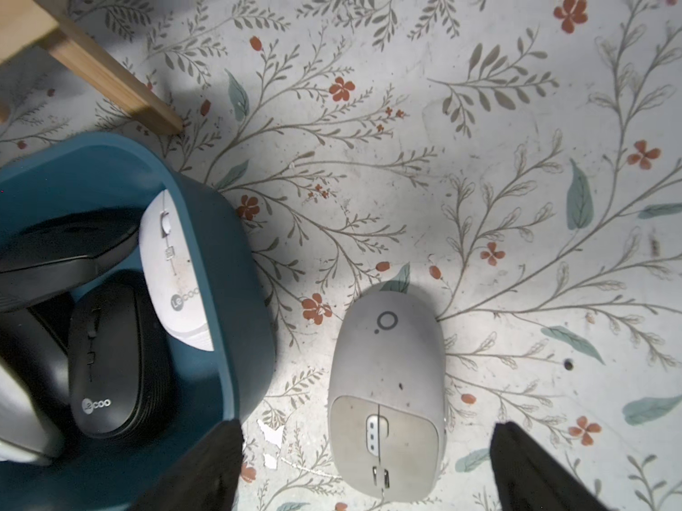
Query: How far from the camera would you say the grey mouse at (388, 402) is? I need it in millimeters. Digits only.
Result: 146
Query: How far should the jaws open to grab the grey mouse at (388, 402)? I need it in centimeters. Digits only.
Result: 6.0
